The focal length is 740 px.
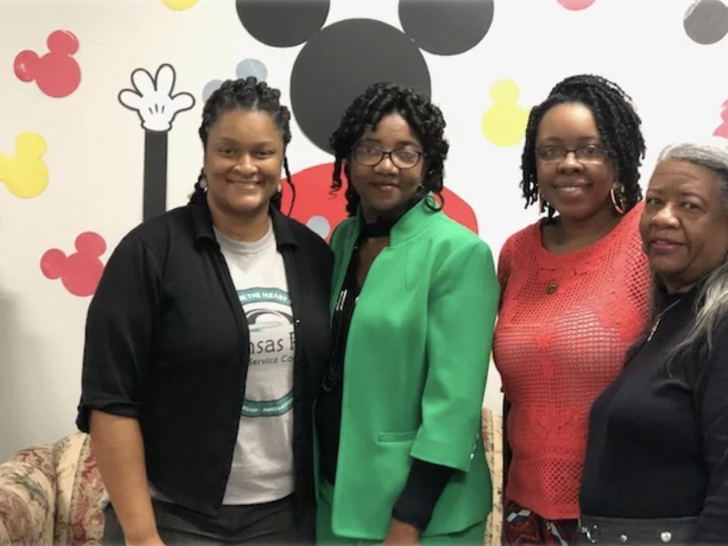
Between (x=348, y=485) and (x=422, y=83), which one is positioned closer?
(x=348, y=485)

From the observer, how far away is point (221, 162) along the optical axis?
1543mm

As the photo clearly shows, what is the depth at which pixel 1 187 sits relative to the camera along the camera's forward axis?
249 centimetres

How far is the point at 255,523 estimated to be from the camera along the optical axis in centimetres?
154

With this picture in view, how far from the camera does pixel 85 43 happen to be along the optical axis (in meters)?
2.47

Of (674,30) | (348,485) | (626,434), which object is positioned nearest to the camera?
(626,434)

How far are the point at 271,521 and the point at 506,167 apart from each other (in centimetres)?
143

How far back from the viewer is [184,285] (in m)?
1.46

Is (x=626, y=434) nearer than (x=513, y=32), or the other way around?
(x=626, y=434)

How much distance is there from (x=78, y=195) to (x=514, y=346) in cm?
162

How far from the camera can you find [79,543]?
7.42 ft

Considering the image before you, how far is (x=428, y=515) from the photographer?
1.46 m

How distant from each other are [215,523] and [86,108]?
1570 mm

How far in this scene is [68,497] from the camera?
2279mm

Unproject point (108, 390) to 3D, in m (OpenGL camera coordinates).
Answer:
(-0.48, -0.22, -1.41)

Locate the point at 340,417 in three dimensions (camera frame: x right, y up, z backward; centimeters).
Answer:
(-5, -31, -159)

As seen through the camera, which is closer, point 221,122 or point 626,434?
point 626,434

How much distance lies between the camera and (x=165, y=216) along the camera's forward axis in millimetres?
1562

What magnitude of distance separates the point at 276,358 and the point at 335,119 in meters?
1.17

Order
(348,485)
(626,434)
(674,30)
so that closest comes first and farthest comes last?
(626,434) → (348,485) → (674,30)

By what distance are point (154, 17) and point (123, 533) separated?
1.69 meters

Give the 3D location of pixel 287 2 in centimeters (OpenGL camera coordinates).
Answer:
(-25, 89, -244)

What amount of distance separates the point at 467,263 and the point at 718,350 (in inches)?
20.1
